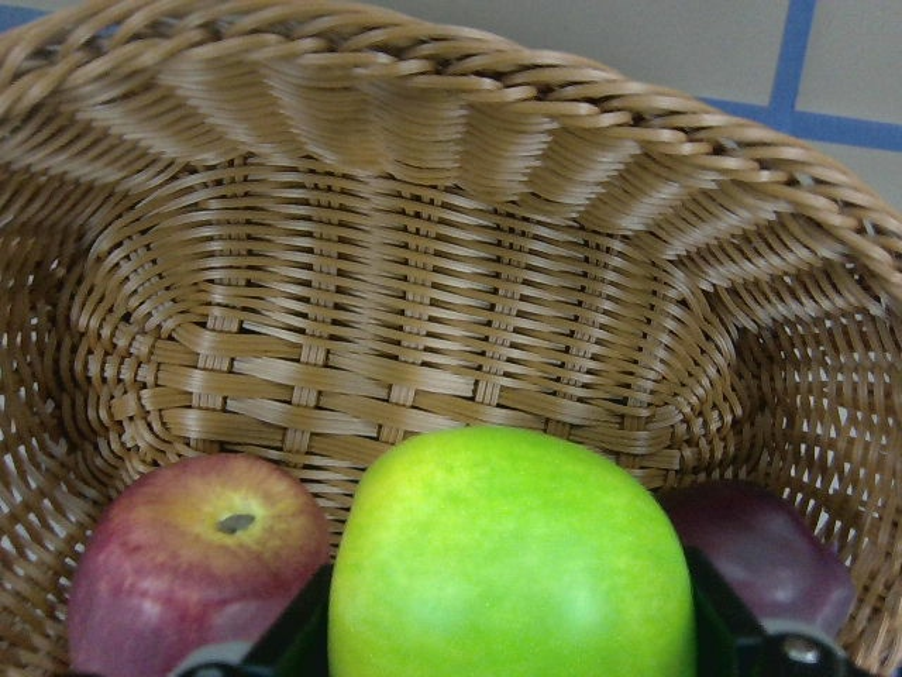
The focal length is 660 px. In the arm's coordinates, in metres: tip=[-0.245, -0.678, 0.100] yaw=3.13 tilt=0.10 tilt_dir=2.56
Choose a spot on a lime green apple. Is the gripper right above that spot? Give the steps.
Lime green apple: at (502, 550)
Going straight down, the gripper lands at: (463, 448)
Offset right in the image ≈ -0.005 m, ignoring height (the point only appears right of the landing spot because of the viewpoint)
Offset up in the image ≈ 0.023 m, ignoring height (the point only appears below the landing spot because of the viewpoint)
Image right, in the arm's axes = (cos(yaw), sin(yaw)) = (cos(3.13), sin(3.13)) = (-1.000, 0.012)
Image up, in the arm's axes = (-sin(yaw), cos(yaw)) = (-0.012, -1.000)
Move = offset right × image right + offset up × image up = -0.005 × (-1.000, 0.012) + 0.023 × (-0.012, -1.000) = (0.005, -0.023) m
Goal = tip + move = (-0.245, -0.678) + (0.005, -0.023) = (-0.240, -0.701) m
Length of the move = √(0.005² + (-0.023)²) = 0.024 m
Lined up (within 0.02 m)? 0.024 ≥ 0.02, so no
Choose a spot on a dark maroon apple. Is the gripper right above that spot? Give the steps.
Dark maroon apple: at (205, 549)
Going straight down, the gripper lands at: (463, 448)
Offset right in the image ≈ -0.080 m
Offset up in the image ≈ -0.004 m
Image right, in the arm's axes = (cos(yaw), sin(yaw)) = (cos(3.13), sin(3.13)) = (-1.000, 0.012)
Image up, in the arm's axes = (-sin(yaw), cos(yaw)) = (-0.012, -1.000)
Move = offset right × image right + offset up × image up = -0.080 × (-1.000, 0.012) + (-0.004) × (-0.012, -1.000) = (0.080, 0.003) m
Goal = tip + move = (-0.245, -0.678) + (0.080, 0.003) = (-0.165, -0.675) m
Length of the move = √(0.080² + 0.003²) = 0.080 m
Lined up (within 0.02 m)? 0.080 ≥ 0.02, so no
